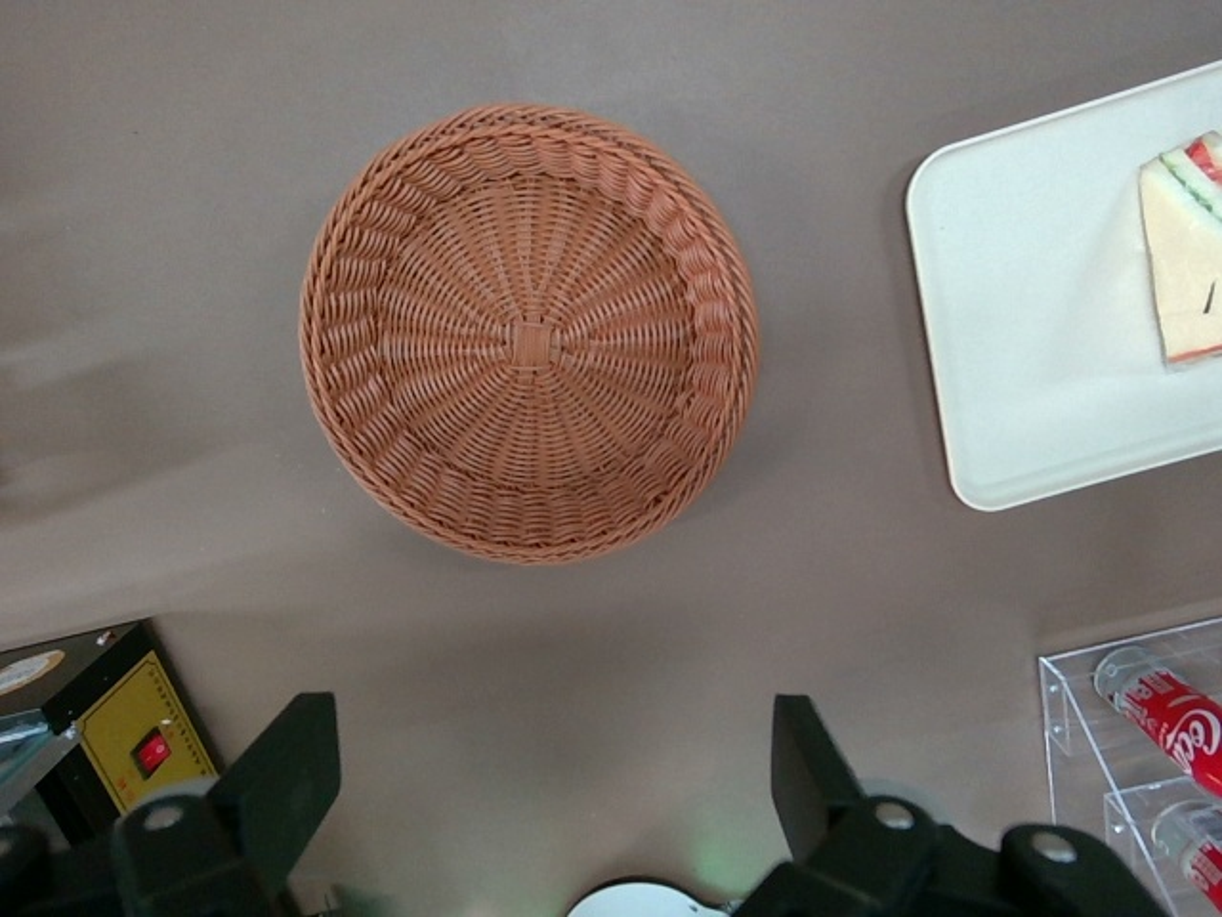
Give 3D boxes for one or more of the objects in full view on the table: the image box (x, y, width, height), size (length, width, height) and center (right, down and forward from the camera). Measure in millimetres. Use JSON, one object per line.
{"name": "brown wicker basket", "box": [300, 105, 458, 459], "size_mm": [281, 280, 61], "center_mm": [-53, -73, 498]}

